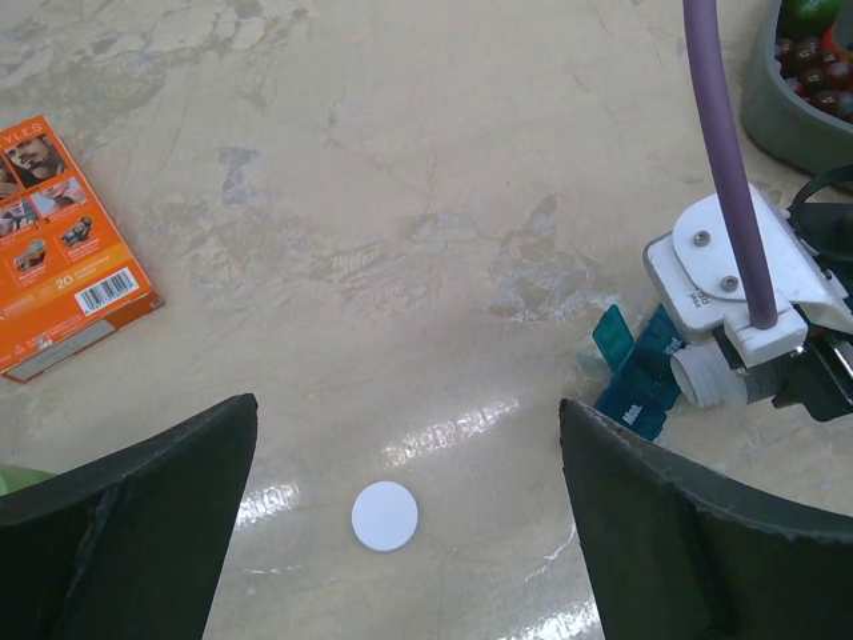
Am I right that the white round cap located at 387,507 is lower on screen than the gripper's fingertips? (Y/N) Y
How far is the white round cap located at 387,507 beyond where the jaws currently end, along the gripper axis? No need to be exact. 0.04 meters
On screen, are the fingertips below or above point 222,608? above
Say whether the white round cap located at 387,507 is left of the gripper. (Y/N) Y
